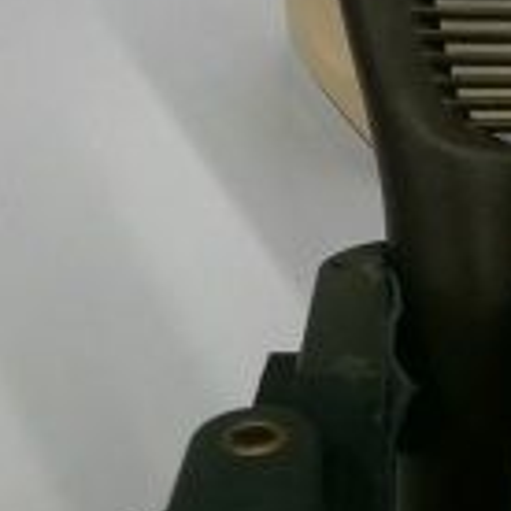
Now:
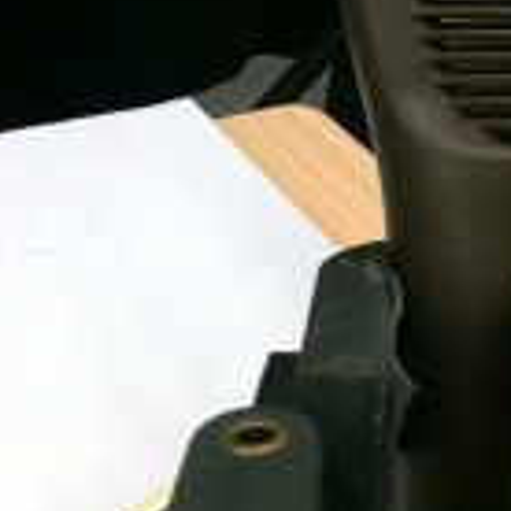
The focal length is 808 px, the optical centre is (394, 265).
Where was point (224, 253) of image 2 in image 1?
out of view
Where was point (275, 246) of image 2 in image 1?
out of view
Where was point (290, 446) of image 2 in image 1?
on the gripper
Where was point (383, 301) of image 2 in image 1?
on the gripper
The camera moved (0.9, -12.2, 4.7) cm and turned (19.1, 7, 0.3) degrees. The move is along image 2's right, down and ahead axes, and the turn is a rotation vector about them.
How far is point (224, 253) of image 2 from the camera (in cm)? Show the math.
Match in image 1: out of view, so can't triangulate
Estimated depth ≈ 41.3 cm
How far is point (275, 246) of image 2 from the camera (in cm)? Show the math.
Match in image 1: out of view, so can't triangulate
Estimated depth ≈ 42.5 cm
